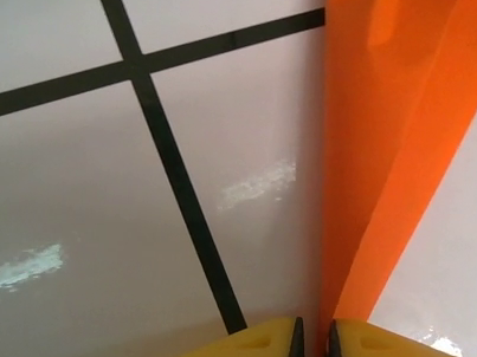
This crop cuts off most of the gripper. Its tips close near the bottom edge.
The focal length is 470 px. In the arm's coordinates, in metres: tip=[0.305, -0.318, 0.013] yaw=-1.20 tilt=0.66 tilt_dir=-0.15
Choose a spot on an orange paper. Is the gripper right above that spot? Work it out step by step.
Orange paper: pixel (419, 43)
Where the gripper would land: (308, 333)
Gap right in the picture: about 0.021 m
Gap up in the picture: about 0.062 m
Picture right, in the arm's axes = (cos(yaw), sin(yaw)) = (cos(-1.20), sin(-1.20)) = (0.362, -0.932)
Picture up, in the arm's axes = (-sin(yaw), cos(yaw)) = (0.932, 0.362)
Move = gap right * picture right + gap up * picture up = 0.021 * (0.362, -0.932) + 0.062 * (0.932, 0.362) = (0.065, 0.003) m
Goal = tip + move = (0.305, -0.318) + (0.065, 0.003) = (0.370, -0.315) m
Length of the move = sqrt(0.065^2 + 0.003^2) = 0.065 m
Lined up (within 0.02 m)? 0.065 >= 0.02, so no
